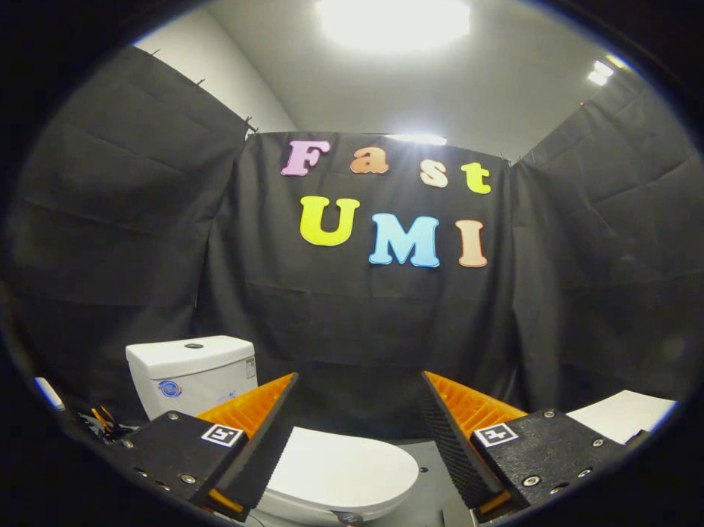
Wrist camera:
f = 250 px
[request] distance camera the spot at (x=331, y=184)
I need it in cm.
[reply] 150.1 cm
[request] For my depth test, please say which of the spot at (x=244, y=364) and the tank located at (x=190, y=372) is the farther object.
[reply] The spot at (x=244, y=364)
[request] So how far away from us is the spot at (x=221, y=250) in this picture? I need it in cm.
[reply] 127.7 cm
